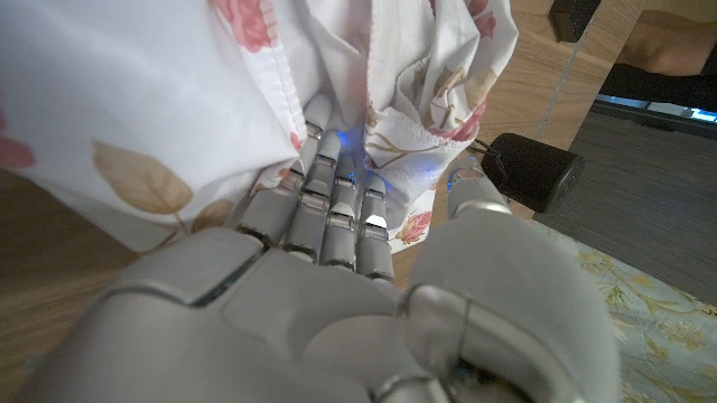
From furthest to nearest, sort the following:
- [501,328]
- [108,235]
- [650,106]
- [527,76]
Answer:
[650,106] → [527,76] → [108,235] → [501,328]

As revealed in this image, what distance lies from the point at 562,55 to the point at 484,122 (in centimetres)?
15.8

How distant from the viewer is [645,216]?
1.25 meters

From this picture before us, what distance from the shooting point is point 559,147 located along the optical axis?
1.595ft

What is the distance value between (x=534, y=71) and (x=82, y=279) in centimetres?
47.2

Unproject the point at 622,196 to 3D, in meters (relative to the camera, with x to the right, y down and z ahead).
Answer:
(1.366, -0.067, 1.307)

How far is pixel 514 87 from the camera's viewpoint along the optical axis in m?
0.31

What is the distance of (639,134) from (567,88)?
139.2 centimetres

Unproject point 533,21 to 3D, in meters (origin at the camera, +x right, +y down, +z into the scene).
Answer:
(0.189, -0.192, 0.275)

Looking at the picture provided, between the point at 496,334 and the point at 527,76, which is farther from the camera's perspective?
the point at 527,76

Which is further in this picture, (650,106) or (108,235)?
(650,106)

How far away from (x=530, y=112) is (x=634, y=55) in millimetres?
925

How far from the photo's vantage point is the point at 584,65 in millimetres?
389

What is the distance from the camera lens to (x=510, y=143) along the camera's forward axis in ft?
1.16

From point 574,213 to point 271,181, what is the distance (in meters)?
1.86

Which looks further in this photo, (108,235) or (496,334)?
(108,235)

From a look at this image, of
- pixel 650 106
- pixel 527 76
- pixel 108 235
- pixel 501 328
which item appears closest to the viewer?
pixel 501 328

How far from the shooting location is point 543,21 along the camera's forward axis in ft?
0.94

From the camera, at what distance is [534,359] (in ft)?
0.15

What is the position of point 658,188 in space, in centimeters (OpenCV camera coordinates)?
(144.5, -9.8, 121.7)

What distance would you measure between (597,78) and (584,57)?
103 mm

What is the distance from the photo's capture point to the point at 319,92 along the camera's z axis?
141mm

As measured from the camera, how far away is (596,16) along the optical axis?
0.34m
